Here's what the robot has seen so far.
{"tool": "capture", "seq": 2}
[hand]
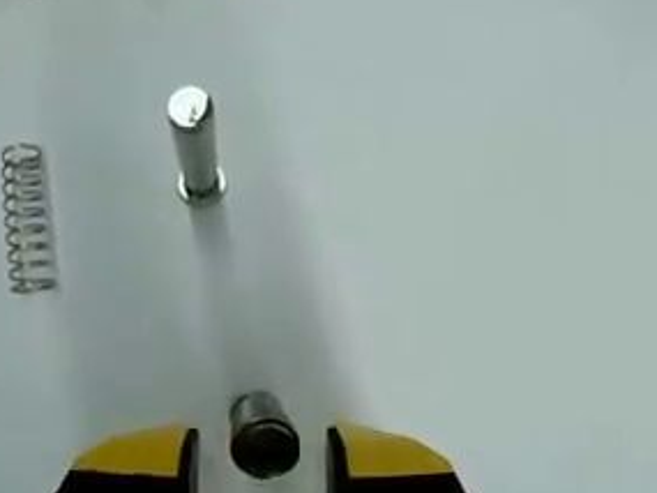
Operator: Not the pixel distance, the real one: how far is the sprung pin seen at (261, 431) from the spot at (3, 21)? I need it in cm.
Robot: 20
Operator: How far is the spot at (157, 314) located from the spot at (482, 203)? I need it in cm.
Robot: 13
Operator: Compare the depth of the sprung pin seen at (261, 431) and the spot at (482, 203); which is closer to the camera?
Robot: sprung pin seen at (261, 431)
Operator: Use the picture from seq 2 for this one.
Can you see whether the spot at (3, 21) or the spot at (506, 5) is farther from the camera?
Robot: spot at (506, 5)
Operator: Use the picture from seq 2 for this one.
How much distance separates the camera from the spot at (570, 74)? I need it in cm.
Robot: 22
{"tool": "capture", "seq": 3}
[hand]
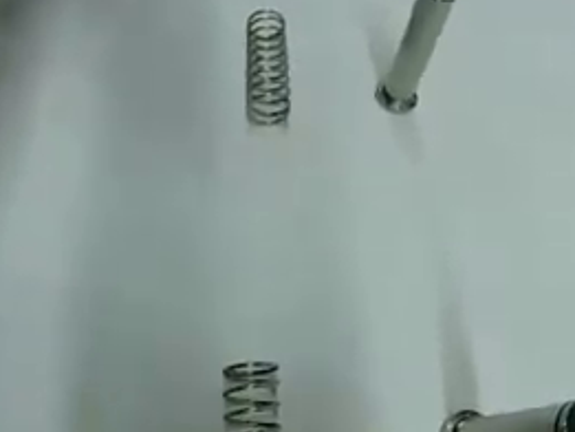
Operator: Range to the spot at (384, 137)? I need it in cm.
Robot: 17
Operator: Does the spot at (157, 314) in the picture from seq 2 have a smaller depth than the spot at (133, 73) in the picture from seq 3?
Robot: Yes.
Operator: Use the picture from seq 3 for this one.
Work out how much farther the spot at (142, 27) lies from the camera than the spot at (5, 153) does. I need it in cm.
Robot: 4
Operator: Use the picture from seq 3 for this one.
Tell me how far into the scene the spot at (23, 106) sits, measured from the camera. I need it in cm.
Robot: 17
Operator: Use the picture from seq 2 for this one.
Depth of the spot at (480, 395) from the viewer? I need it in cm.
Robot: 17
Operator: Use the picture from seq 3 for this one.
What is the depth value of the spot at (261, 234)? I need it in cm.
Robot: 15
